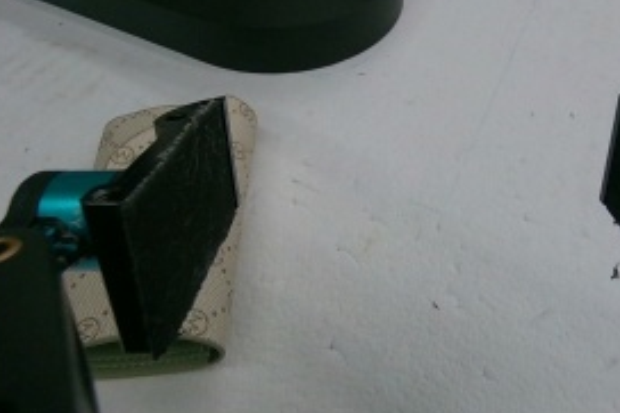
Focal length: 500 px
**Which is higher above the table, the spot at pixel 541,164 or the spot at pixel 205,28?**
The spot at pixel 205,28.

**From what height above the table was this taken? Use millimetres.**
Approximately 174 mm.

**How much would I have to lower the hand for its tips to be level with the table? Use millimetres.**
Approximately 86 mm.

